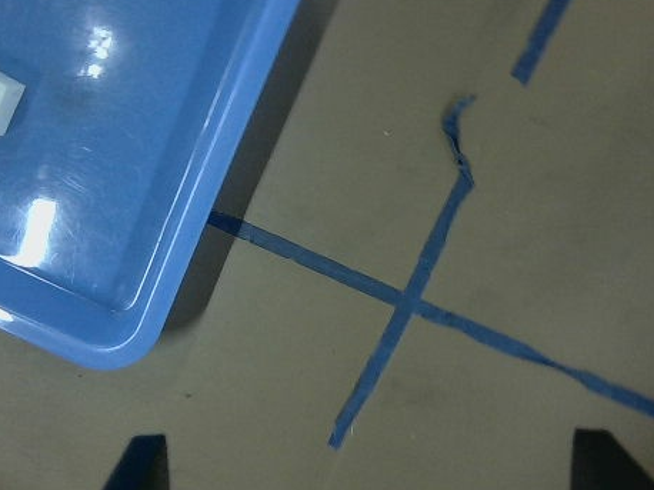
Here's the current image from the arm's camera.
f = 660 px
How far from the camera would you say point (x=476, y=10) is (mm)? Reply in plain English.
Maybe 337 millimeters.
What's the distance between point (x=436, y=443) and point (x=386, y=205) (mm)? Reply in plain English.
~146 millimeters
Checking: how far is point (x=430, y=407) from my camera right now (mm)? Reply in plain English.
Looks like 395 millimeters.
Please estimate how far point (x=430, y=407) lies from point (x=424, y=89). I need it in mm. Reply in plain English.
Around 183 millimeters, point to point.
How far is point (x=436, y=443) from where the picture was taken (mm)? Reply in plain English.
Maybe 400 millimeters.
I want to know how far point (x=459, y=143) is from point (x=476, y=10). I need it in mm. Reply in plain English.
It comes to 69 millimeters.
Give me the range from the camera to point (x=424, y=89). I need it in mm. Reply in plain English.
I'd estimate 349 millimeters.
